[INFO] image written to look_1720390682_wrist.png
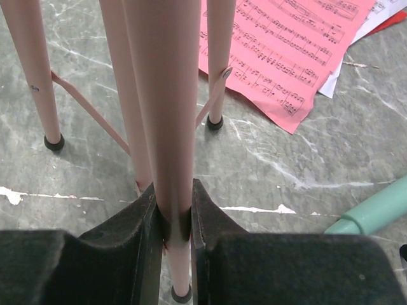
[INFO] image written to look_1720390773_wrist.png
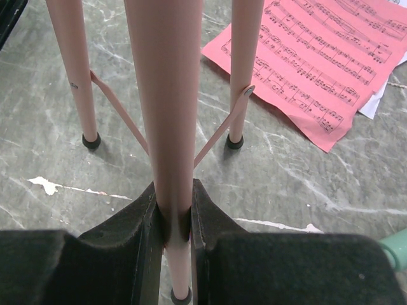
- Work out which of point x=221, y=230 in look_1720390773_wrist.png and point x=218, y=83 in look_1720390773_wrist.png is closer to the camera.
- It looks like point x=221, y=230 in look_1720390773_wrist.png is nearer.
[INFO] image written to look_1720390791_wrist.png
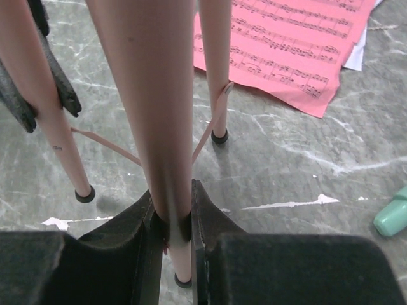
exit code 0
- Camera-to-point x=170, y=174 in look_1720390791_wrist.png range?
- Close to 3.1in.
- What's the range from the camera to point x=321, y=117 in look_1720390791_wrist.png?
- 13.1in from the camera.
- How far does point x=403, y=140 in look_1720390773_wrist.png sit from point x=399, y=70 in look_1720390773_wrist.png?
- My estimate is 4.5in.
